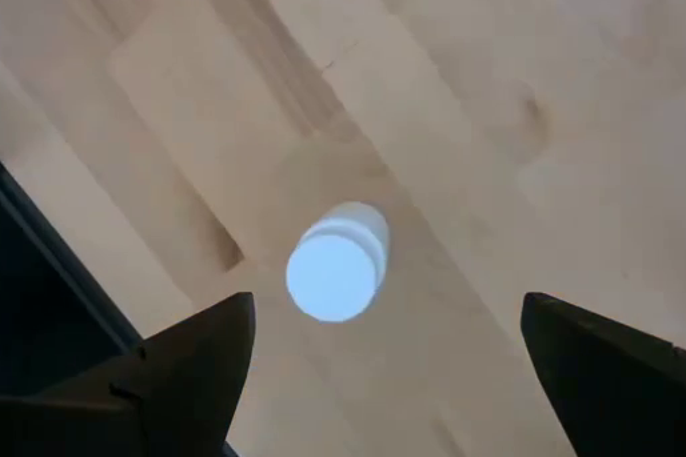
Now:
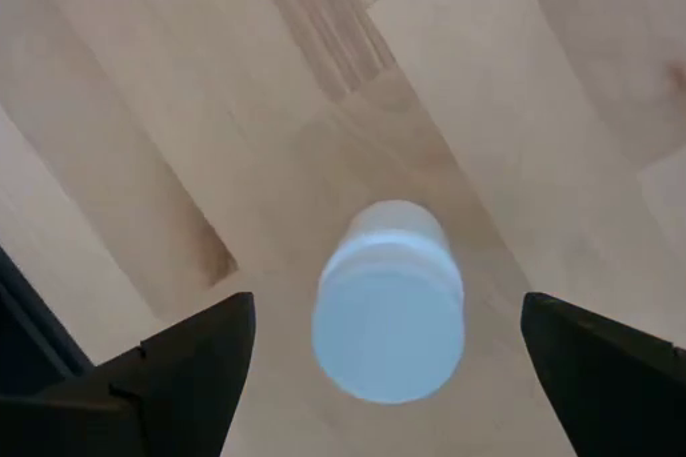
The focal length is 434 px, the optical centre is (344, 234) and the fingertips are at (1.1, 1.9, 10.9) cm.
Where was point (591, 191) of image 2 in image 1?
[485, 187]
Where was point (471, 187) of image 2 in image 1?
[403, 189]
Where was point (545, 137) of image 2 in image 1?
[450, 152]
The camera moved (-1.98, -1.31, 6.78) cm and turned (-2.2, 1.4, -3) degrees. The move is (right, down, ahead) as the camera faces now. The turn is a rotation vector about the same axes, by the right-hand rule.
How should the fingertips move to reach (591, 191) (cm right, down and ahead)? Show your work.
In image 1: (485, 187)
Lens distortion: small
Corrected for the turn = (485, 187) rotated by (2.2, -1.4, 3) degrees = (477, 178)
Shift in x = 477 - 591 = -114 px
Pixels from centre = 477 - 344 = 133 px
Depth = (focal length · move right - pixels from centre · move ahead) / shift = (434 · (-1.98) - 133 · 6.78) / (-114) = (-859.32 - 901.74) / (-114) = -1761.06 / (-114) = 15.4 cm
Right of the camera ≈ 8.9 cm
Down from the camera ≈ -1.6 cm
Offset = (right, down, depth) - fingertips = (8.9, -1.6, 15.4) - (1.1, 1.9, 10.9) = (7.8, -3.5, 4.5) cm
Between the fingers? no
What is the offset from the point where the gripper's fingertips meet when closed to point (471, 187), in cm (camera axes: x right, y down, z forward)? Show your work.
In image 1: (403, 189)
Lens distortion: small
Corrected for the turn = (403, 189) rotated by (2.2, -1.4, 3) degrees = (395, 175)
Shift in x = 395 - 471 = -76 px
Pixels from centre = 395 - 344 = 51 px
Depth = (focal length · move right - pixels from centre · move ahead) / shift = (434 · (-1.98) - 51 · 6.78) / (-76) = (-859.32 - 345.78) / (-76) = -1205.1 / (-76) = 15.9 cm
Right of the camera = (x - centre x) · depth / focal length = (471 - 344) · 15.9 / 434 = 4.7 cm
Down from the camera = (y - centre y) · depth / focal length = (187 - 234) · 15.9 / 434 = -1.7 cm
Offset = (right, down, depth) - fingertips = (4.7, -1.7, 15.9) - (1.1, 1.9, 10.9) = (3.6, -3.6, 5.0) cm
Between the fingers? no
